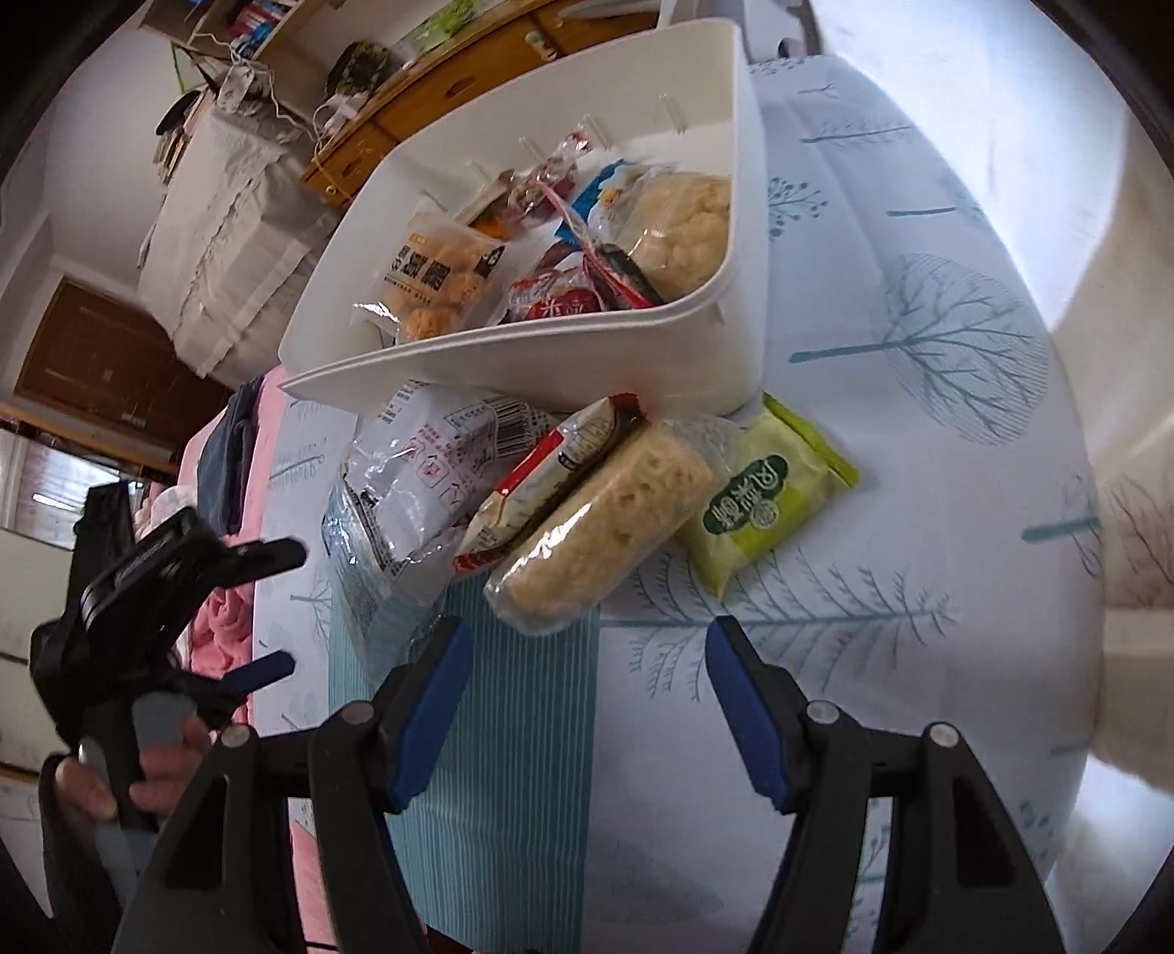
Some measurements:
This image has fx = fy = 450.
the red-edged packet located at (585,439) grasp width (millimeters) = 18
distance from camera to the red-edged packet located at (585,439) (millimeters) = 138
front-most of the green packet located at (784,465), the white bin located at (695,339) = white bin
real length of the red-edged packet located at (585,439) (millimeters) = 84
